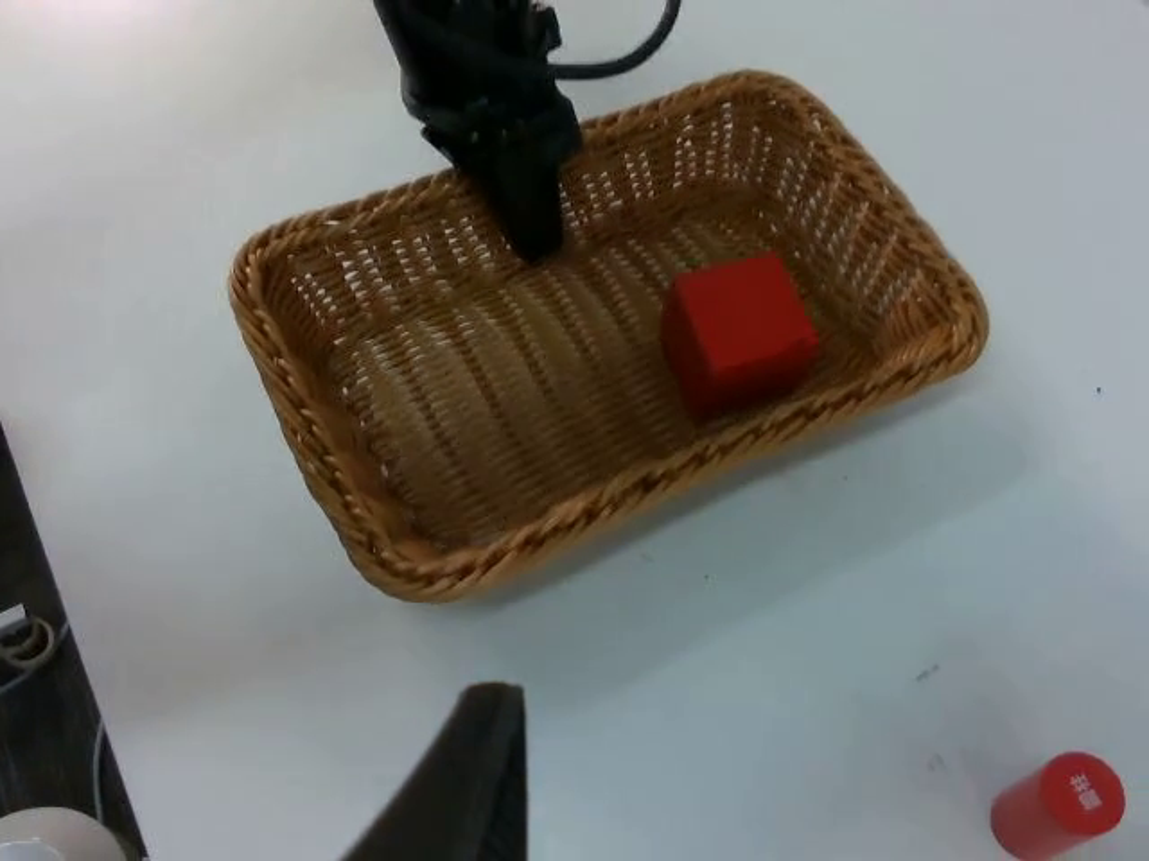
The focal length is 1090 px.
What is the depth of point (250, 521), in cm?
51.3
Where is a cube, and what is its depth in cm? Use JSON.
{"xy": [736, 334], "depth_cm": 48.3}
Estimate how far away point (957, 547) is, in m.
0.504
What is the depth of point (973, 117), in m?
0.643
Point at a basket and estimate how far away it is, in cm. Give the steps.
Pixel: (611, 341)
Endpoints: (289, 447), (891, 180)
Apparent size = sqrt((891 - 289)^2 + (447 - 180)^2) = 659 px
Physical size: about 30.9 cm
Distance from the camera = focal length * physical size / apparent size = 1090 * 30.9 / 659 = 51.1 cm
